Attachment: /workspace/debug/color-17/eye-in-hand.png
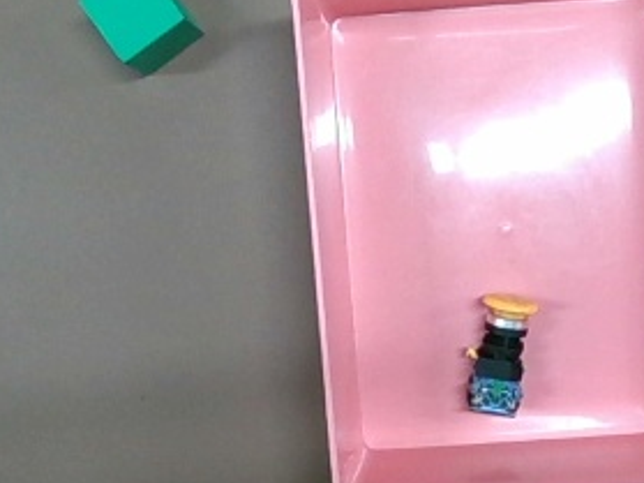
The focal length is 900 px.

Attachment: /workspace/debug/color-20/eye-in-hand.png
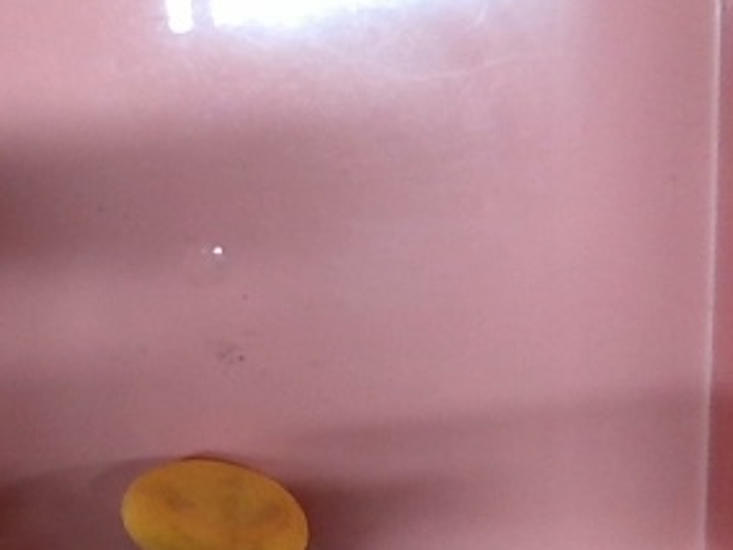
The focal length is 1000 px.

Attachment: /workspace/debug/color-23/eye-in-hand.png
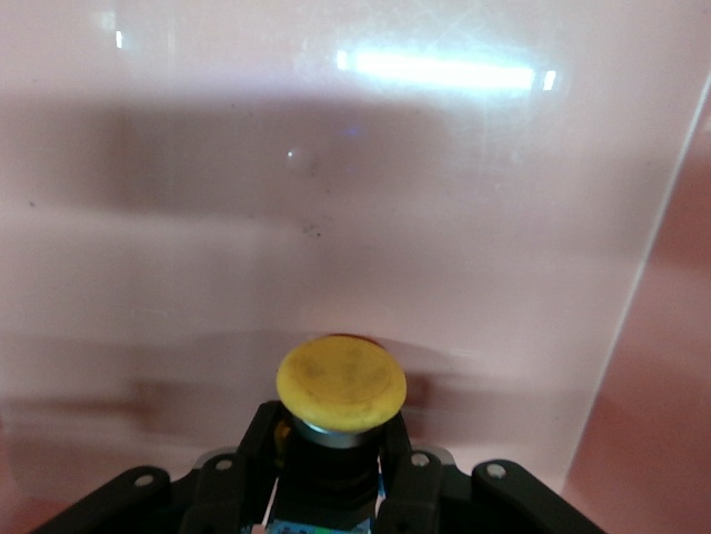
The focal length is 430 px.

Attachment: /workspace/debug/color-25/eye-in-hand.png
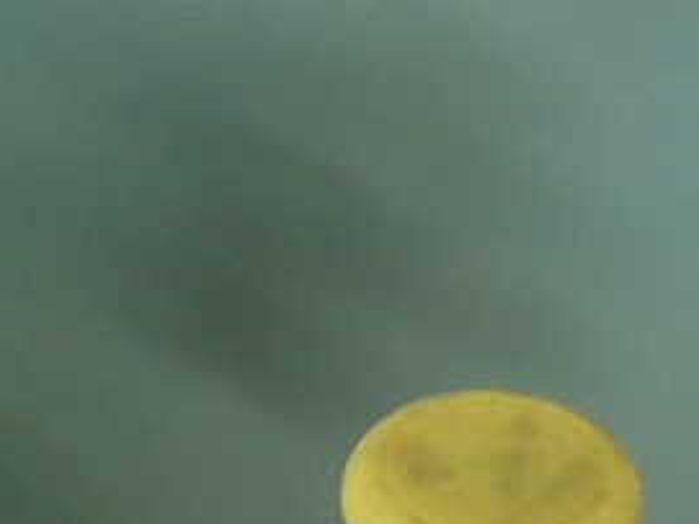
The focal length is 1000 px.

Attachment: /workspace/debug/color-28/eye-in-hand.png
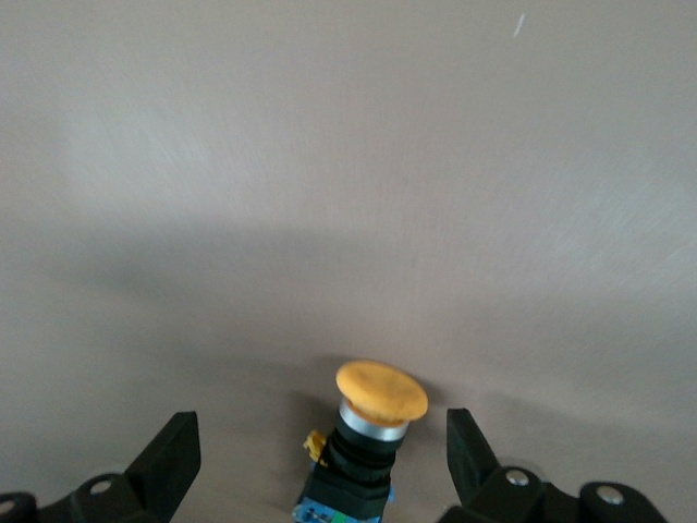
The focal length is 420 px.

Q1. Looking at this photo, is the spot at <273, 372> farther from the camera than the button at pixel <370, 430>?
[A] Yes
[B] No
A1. A

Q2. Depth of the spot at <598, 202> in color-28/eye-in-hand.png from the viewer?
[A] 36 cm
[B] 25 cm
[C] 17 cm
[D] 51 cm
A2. C

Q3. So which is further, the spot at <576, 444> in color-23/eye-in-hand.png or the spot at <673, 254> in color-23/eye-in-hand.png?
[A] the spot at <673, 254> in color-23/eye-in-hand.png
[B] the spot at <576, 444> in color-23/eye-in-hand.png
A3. B

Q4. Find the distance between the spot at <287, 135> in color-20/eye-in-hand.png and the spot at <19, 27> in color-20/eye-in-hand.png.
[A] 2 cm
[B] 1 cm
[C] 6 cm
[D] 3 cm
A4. C

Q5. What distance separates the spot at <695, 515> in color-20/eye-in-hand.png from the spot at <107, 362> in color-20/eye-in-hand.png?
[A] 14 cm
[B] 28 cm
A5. A

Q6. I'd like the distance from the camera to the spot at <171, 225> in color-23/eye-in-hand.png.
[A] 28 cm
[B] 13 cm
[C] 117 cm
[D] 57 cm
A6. B

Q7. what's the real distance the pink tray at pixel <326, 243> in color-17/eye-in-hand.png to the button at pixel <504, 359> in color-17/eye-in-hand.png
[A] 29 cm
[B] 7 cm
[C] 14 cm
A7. C

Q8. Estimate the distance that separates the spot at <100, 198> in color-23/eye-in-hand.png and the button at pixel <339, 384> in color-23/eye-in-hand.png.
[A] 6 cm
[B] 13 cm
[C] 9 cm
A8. C

